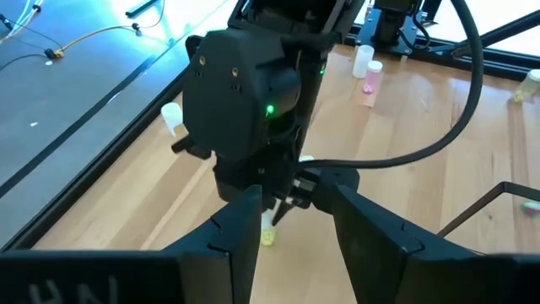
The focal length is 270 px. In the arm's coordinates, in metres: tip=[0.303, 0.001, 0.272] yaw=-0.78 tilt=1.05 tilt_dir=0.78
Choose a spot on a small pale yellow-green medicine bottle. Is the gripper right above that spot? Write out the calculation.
Small pale yellow-green medicine bottle: pixel (269, 234)
Going straight down, the gripper lands: below the picture
Error right in the picture ≈ -0.013 m
Error up in the picture ≈ 0.105 m
Picture right, in the arm's axes = (cos(yaw), sin(yaw)) = (cos(-0.78), sin(-0.78)) = (0.711, -0.703)
Picture up, in the arm's axes = (-sin(yaw), cos(yaw)) = (0.703, 0.711)
Move = error right × picture right + error up × picture up = -0.013 × (0.711, -0.703) + 0.105 × (0.703, 0.711) = (0.065, 0.084) m
Target = tip + move = (0.303, 0.001) + (0.065, 0.084) = (0.368, 0.085) m
Length of the move = √(0.065² + 0.084²) = 0.106 m
Lined up (within 0.02 m)? 0.106 ≥ 0.02, so no
